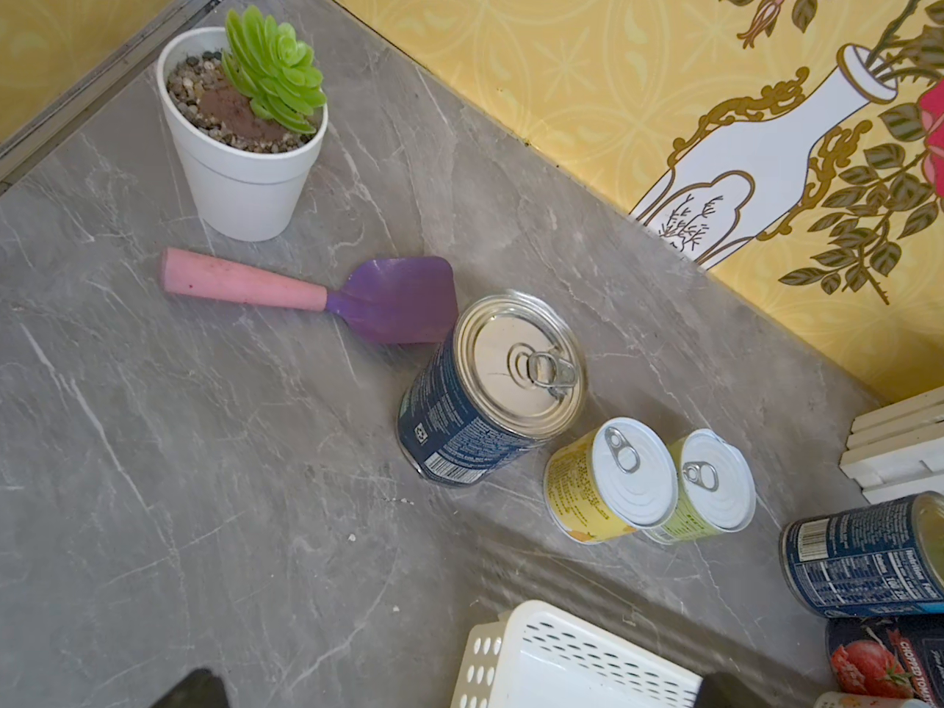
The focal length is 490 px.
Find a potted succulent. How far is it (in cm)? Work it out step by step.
Pixel: (240, 79)
Endpoints: (177, 150), (326, 98)
Size in the image = √((326 - 177)² + (150 - 98)²) = 158 px
Actual size ≈ 8.9 cm
Depth = focal length × actual size / size in the image = 490 × 8.9 / 158 = 27.6 cm
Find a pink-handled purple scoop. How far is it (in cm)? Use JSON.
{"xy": [397, 306], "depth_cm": 37.3}
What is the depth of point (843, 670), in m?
0.430
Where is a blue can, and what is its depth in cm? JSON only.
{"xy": [897, 557], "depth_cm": 37.7}
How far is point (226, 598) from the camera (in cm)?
27.7
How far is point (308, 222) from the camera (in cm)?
38.2
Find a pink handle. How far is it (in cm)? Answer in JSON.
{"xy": [196, 275], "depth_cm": 30.0}
